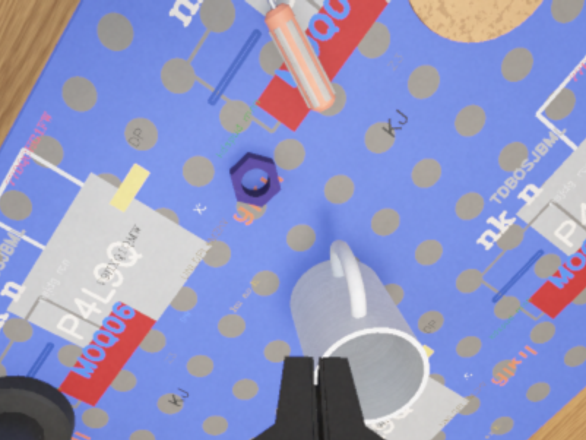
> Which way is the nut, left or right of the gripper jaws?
left
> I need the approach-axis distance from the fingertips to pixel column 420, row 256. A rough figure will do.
approx. 27 cm
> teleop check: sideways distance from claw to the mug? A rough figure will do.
right 7 cm
